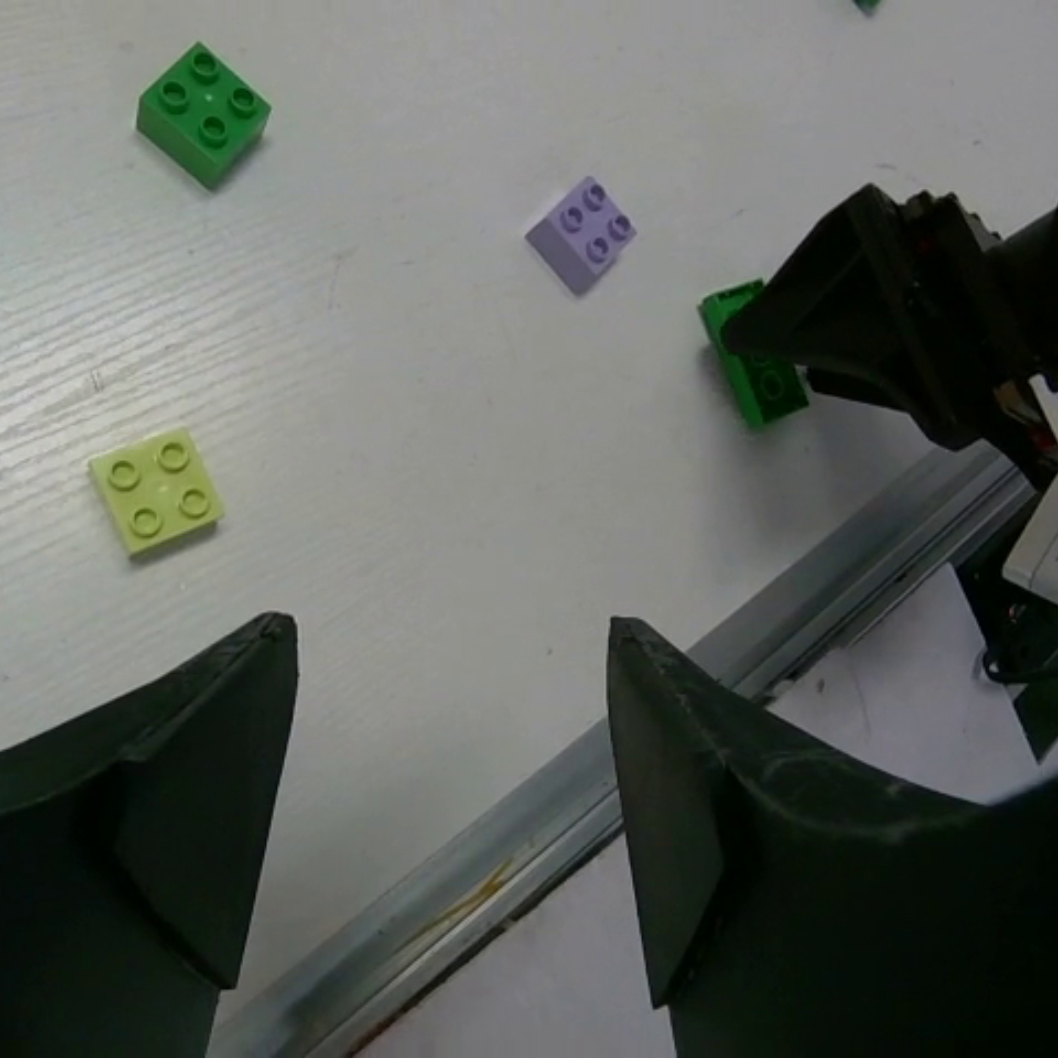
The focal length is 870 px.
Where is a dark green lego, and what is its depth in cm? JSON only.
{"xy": [768, 386], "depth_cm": 39.9}
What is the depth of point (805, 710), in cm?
39.3
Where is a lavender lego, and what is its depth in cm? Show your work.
Pixel: (580, 236)
Endpoints: (551, 268), (613, 206)
Apparent size = sqrt((613 - 551)^2 + (268 - 206)^2) = 88 px
Real size: about 3.6 cm
Depth = focal length * real size / apparent size = 870 * 3.6 / 88 = 35.6 cm
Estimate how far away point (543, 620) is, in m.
0.347
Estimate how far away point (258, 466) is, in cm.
30.5
